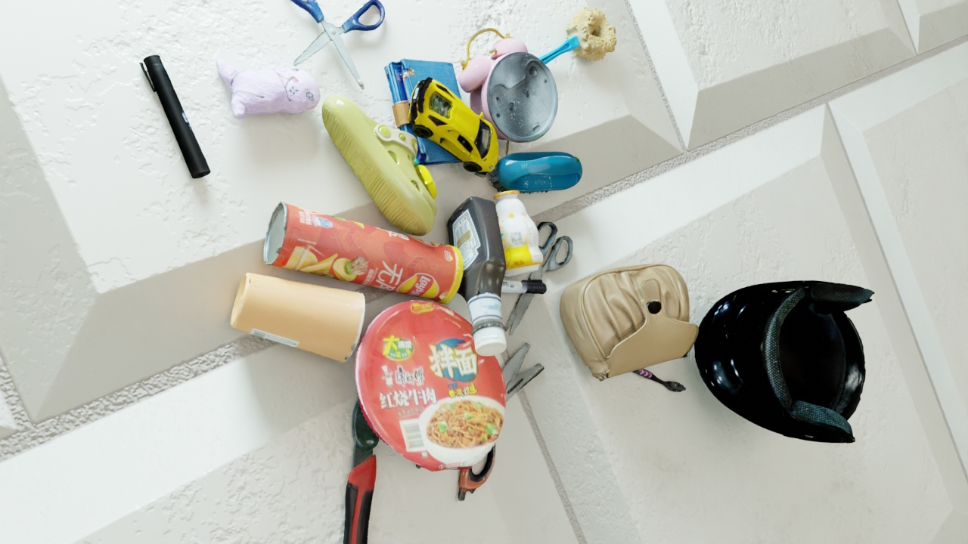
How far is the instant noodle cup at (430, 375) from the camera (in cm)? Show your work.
Edges: (430, 301), (430, 471)
True size across the line of sight ≈ 19.0 cm
Size in the image = 471 - 301 = 170 px
Focal length ≈ 690 px
Distance = focal length × true size / size in the image = 690 × 19.0 / 170 = 77.1 cm
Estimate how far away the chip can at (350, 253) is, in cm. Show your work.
Edges: (267, 232), (462, 280)
True size across the line of sight ≈ 22.6 cm
Size in the image = √((462 - 267)² + (280 - 232)²) = 201 px
Distance = focal length × true size / size in the image = 690 × 22.6 / 201 = 77.6 cm
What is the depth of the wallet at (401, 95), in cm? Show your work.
Edges: (418, 59), (439, 164)
True size across the line of sight ≈ 13.6 cm
Size in the image = √((439 - 418)² + (164 - 59)²) = 107 px
Distance = focal length × true size / size in the image = 690 × 13.6 / 107 = 87.7 cm
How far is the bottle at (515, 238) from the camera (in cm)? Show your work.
Edges: (512, 190), (525, 273)
True size across the line of sight ≈ 11.0 cm
Size in the image = √((525 - 512)² + (273 - 190)²) = 84 px
Distance = focal length × true size / size in the image = 690 × 11.0 / 84 = 90.4 cm
